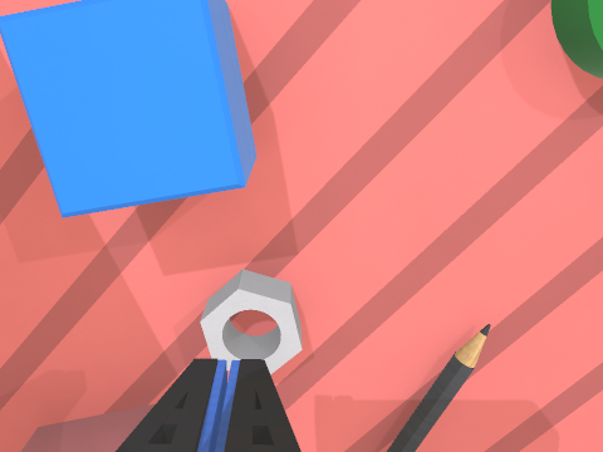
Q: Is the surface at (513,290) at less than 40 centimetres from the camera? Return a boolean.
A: True
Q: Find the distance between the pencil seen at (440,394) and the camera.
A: Maybe 18.4 centimetres.
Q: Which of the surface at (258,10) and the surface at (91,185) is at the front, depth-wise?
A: the surface at (91,185)
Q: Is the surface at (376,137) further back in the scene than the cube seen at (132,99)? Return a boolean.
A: True
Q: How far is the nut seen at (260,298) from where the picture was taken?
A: Approximately 16.0 centimetres.
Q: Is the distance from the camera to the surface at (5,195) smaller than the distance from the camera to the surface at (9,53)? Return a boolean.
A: False
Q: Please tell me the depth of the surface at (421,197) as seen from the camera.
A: I'd say 16.8 centimetres.
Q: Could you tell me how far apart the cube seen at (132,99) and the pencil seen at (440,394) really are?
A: I'd say 15.2 centimetres.
